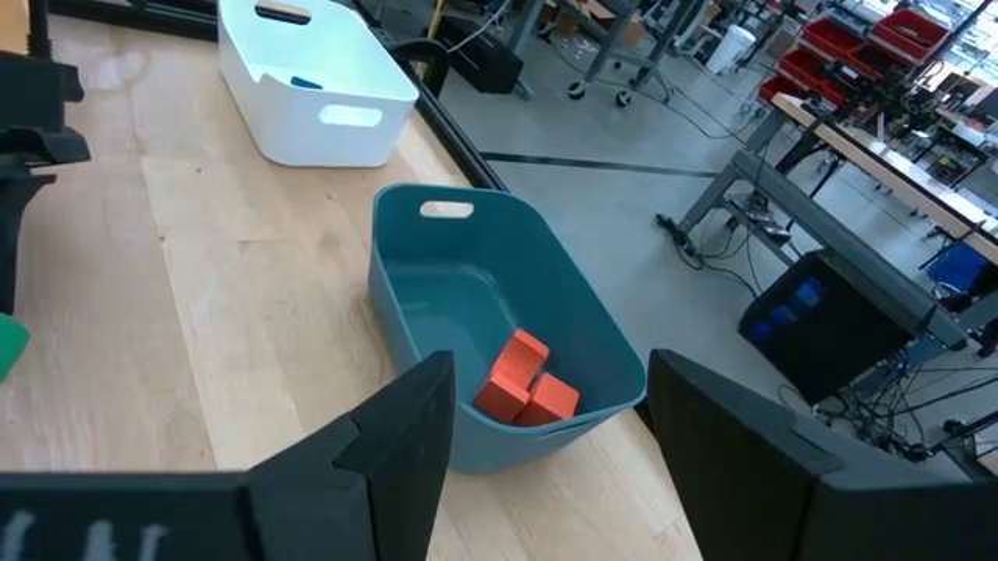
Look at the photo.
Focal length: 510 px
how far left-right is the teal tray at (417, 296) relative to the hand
Left: 7.7 centimetres.

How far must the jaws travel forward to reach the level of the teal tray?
27.6 centimetres.

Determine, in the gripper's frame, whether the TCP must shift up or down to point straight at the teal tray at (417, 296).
Down.

